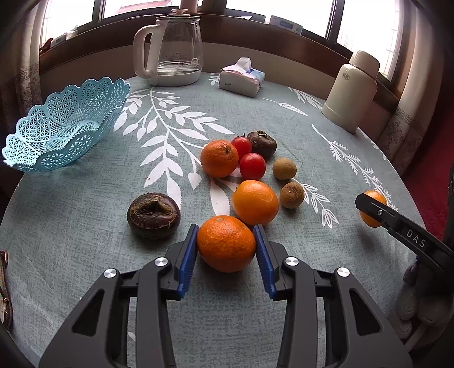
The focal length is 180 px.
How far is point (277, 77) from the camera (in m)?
0.545
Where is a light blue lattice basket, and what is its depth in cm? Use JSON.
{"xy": [82, 124], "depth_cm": 19.7}
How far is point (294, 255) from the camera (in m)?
0.137
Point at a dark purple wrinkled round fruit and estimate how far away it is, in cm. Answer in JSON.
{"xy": [153, 216], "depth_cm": 11.8}
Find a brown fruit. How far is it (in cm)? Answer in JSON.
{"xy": [292, 192], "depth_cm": 16.2}
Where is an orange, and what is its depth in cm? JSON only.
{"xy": [226, 243], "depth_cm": 9.6}
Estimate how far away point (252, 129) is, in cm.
26.5
